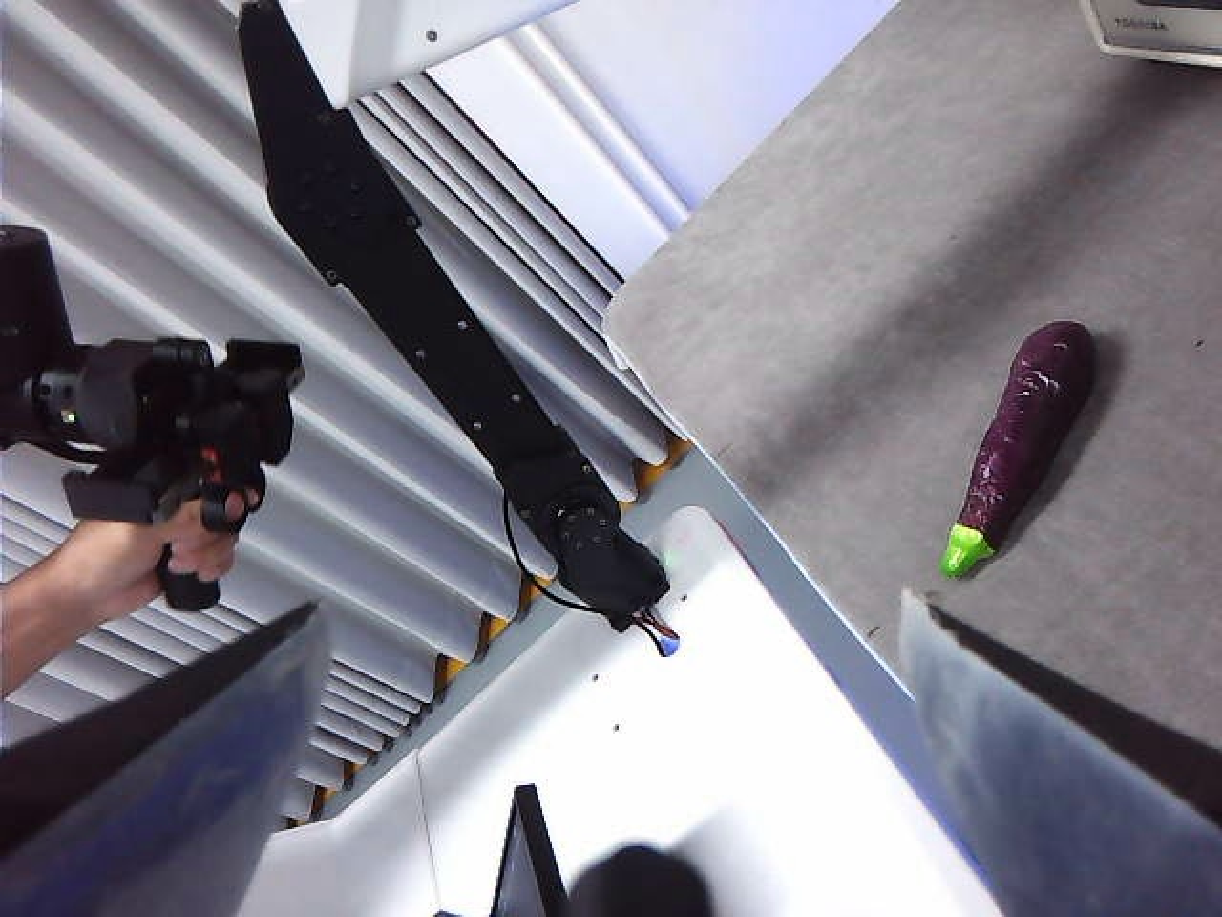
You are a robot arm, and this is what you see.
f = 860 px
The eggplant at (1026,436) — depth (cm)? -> About 49.3 cm from the camera.
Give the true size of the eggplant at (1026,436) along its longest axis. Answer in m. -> It's 0.160 m long.
